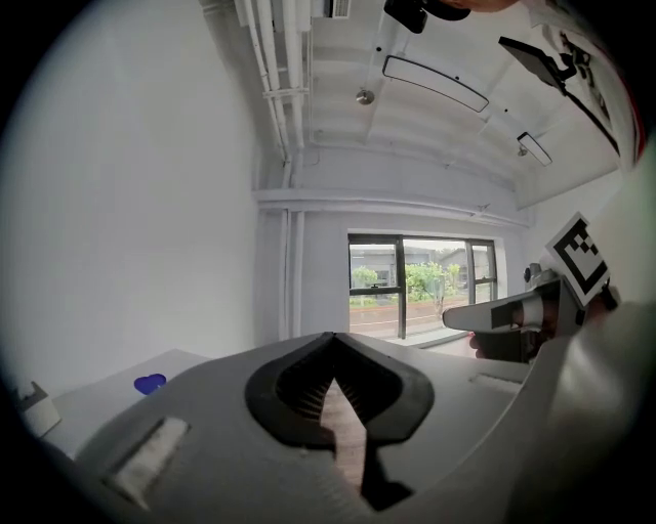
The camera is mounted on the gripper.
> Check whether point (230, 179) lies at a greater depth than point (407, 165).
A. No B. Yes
A.
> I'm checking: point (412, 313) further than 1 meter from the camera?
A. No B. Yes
B.
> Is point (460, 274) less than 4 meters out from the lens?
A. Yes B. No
A.
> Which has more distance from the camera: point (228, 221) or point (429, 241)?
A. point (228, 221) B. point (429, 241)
B.
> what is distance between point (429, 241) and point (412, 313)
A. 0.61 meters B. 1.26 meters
B.
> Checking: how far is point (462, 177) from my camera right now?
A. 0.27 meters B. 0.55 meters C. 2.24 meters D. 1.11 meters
C.
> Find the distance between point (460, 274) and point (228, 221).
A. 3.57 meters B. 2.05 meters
A.
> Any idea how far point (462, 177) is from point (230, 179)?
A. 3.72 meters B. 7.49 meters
A.
